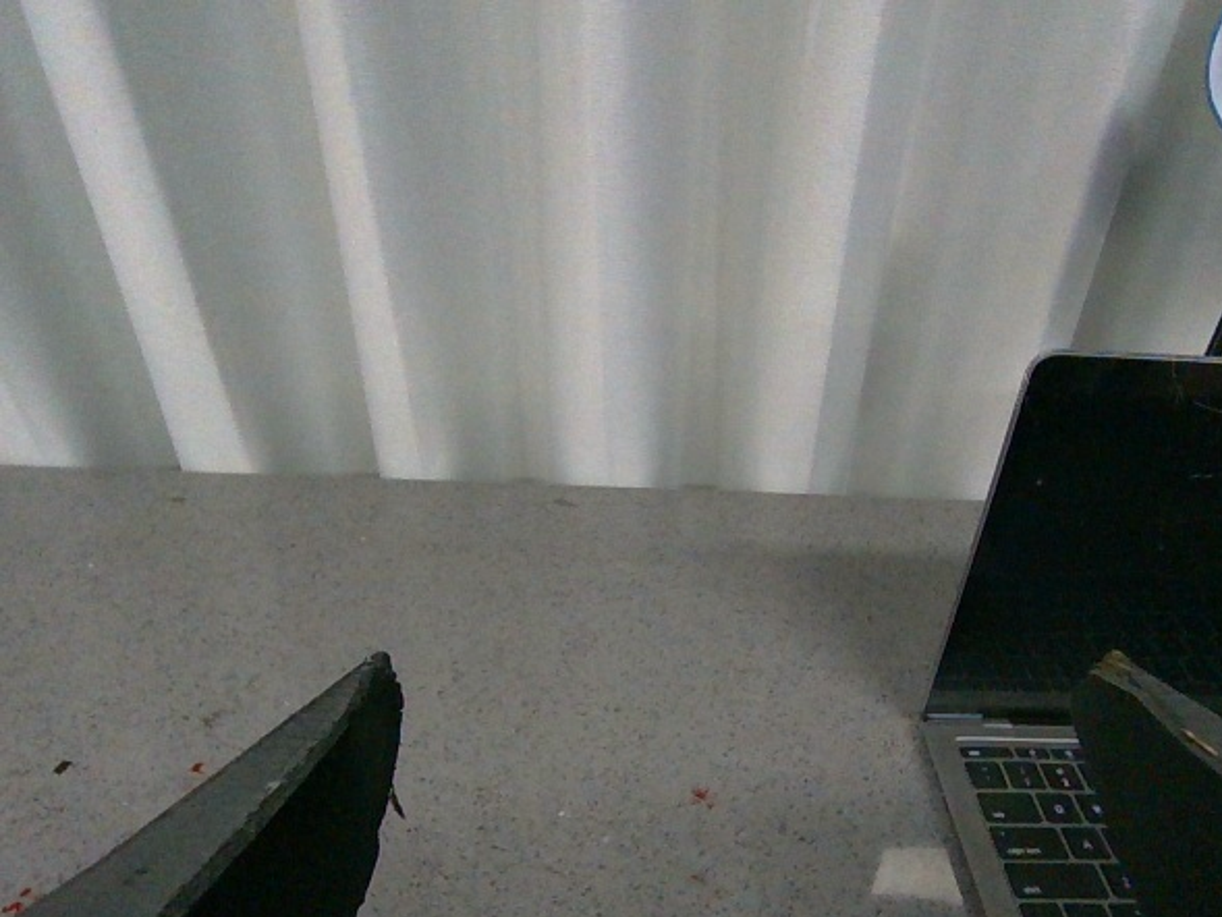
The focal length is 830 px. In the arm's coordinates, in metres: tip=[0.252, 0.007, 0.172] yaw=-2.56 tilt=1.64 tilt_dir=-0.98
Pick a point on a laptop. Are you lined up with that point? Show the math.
Laptop: at (1131, 602)
Going straight down, the gripper lands: below the image
Offset right in the image ≈ 0.215 m
Offset up in the image ≈ 0.247 m
Image right, in the arm's axes = (cos(yaw), sin(yaw)) = (cos(-2.56), sin(-2.56)) = (-0.836, -0.549)
Image up, in the arm's axes = (-sin(yaw), cos(yaw)) = (0.549, -0.836)
Move = offset right * image right + offset up * image up = 0.215 * (-0.836, -0.549) + 0.247 * (0.549, -0.836) = (-0.044, -0.325) m
Target = tip + move = (0.252, 0.007) + (-0.044, -0.325) = (0.208, -0.318) m
Length of the move = sqrt((-0.044)^2 + (-0.325)^2) = 0.328 m
Lined up (within 0.02 m)? 0.328 >= 0.02, so no
